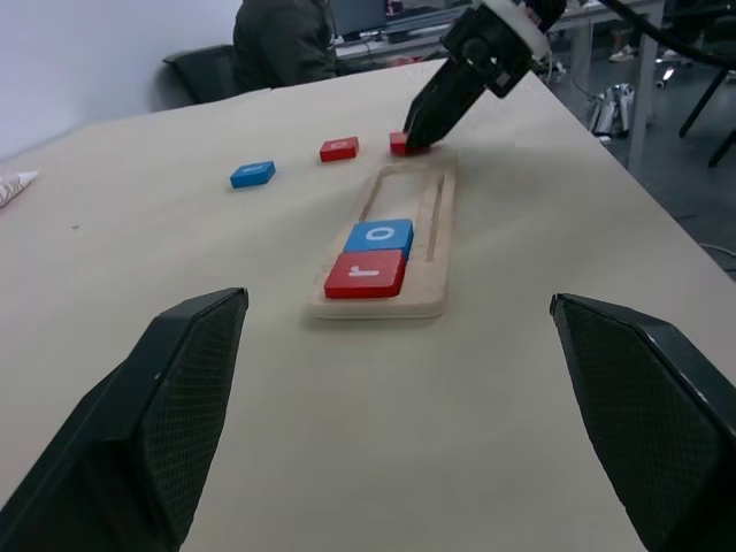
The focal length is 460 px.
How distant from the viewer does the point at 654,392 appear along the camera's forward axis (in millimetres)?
68

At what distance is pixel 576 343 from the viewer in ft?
0.304

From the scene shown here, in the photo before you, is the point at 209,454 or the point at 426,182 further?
the point at 426,182

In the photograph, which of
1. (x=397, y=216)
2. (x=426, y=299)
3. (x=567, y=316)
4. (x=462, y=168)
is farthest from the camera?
(x=462, y=168)

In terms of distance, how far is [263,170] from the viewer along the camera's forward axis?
36.2 cm

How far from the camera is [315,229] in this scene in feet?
0.912

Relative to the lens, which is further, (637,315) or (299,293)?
(299,293)

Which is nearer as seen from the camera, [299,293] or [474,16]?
[299,293]

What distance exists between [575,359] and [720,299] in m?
0.117

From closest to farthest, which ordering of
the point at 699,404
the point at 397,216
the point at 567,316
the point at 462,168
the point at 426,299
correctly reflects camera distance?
the point at 699,404 < the point at 567,316 < the point at 426,299 < the point at 397,216 < the point at 462,168

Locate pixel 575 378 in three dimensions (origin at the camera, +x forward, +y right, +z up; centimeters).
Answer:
(9.3, 4.4, -2.1)

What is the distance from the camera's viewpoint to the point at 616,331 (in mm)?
78

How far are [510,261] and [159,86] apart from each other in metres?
0.998

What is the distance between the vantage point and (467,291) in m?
0.201

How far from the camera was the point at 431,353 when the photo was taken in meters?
0.172

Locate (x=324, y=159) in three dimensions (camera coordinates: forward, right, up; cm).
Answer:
(37.8, -3.5, 10.0)

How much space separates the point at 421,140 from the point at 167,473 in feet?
1.049

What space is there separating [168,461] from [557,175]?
0.277 m

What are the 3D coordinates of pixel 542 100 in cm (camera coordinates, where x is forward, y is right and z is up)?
(41.4, 16.2, 16.5)

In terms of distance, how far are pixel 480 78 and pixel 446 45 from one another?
33 millimetres

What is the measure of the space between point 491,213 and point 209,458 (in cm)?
21.4

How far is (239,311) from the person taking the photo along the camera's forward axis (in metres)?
0.098

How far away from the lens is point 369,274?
0.657 ft
